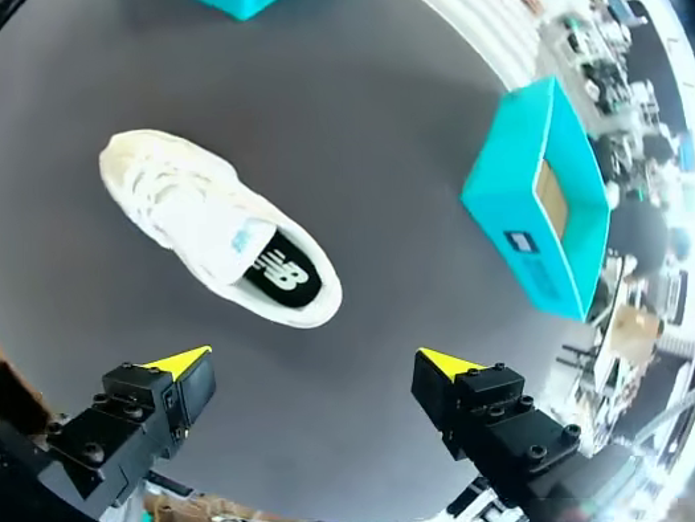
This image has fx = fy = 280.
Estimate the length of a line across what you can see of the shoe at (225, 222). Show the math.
Real span ≈ 8.1 cm
Endpoints: (187, 266), (252, 192)
Span in pixels = √((252 - 187)² + (266 - 192)²) = 98 px
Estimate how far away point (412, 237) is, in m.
0.37
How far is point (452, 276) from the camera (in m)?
0.39
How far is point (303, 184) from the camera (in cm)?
32.3
